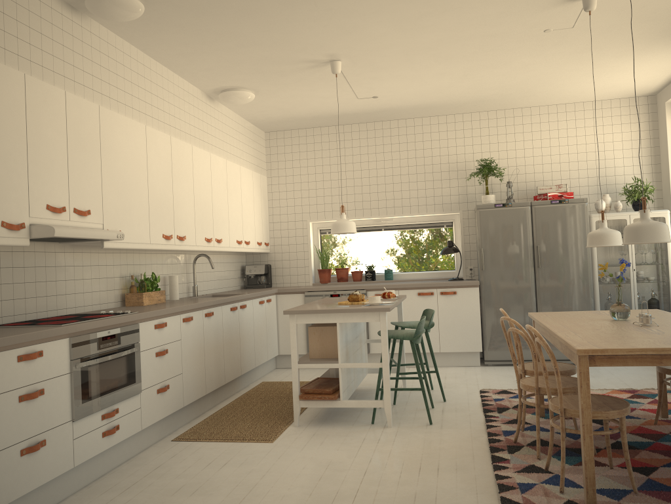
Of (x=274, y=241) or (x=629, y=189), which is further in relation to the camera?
(x=274, y=241)

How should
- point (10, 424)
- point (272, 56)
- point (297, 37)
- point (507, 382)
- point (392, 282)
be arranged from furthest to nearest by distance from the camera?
1. point (392, 282)
2. point (507, 382)
3. point (272, 56)
4. point (297, 37)
5. point (10, 424)

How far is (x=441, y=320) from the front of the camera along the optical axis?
6.36 m

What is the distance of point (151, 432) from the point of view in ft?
13.1

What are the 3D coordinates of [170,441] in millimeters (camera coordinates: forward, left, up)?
(4075, 1156, -1360)

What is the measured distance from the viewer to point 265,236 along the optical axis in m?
7.17

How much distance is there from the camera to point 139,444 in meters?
3.85

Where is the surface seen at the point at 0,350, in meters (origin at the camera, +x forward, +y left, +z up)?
(2.67, 1.54, -0.47)

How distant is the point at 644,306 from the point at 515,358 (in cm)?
320

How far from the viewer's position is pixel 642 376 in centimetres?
547

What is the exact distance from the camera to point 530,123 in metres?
6.74

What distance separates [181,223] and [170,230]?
202 millimetres

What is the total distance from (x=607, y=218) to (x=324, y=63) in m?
3.43

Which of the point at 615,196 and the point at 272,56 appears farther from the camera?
the point at 615,196

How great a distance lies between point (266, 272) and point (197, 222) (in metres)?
1.98

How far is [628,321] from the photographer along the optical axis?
3528mm

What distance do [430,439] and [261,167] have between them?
4311 mm

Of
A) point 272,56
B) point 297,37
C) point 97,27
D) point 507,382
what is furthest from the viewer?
point 507,382

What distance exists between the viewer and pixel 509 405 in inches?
179

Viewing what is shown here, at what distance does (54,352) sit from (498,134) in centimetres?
541

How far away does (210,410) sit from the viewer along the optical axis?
4931 millimetres

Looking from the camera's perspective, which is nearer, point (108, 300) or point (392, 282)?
point (108, 300)

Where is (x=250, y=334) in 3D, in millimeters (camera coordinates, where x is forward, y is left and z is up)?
(5858, 855, -872)
